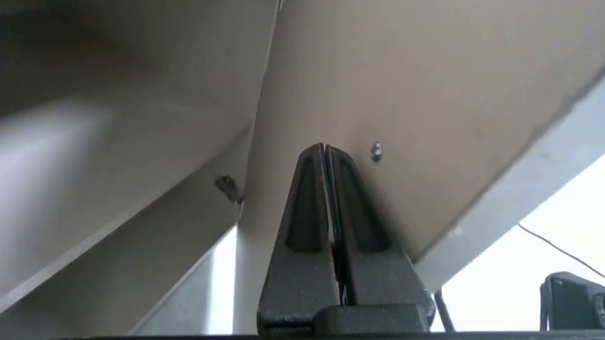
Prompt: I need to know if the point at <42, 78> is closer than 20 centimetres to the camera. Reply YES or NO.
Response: NO

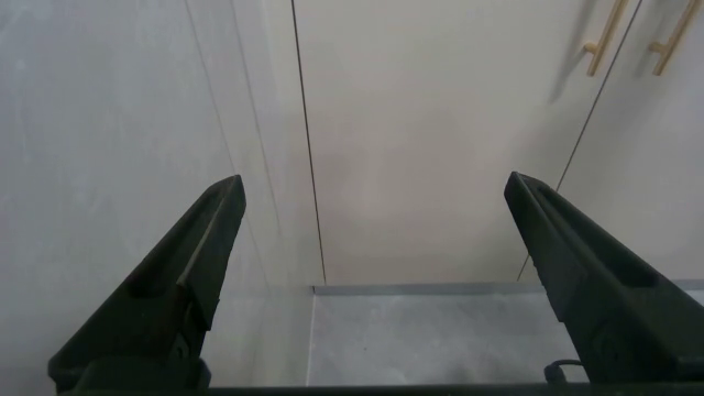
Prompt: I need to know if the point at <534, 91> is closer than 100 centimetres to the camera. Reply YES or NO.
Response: YES

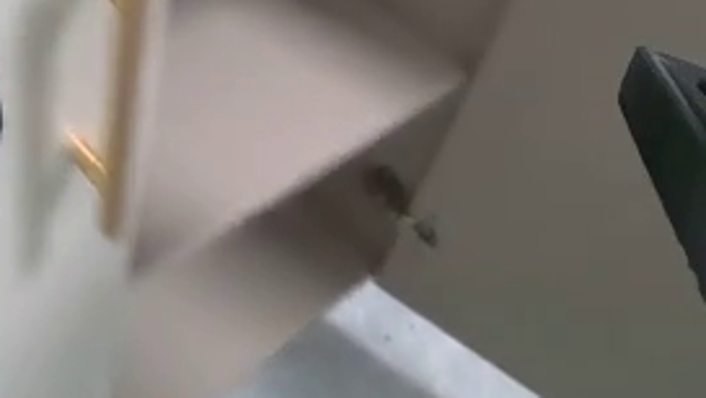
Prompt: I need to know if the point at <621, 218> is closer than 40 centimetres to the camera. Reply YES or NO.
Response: NO

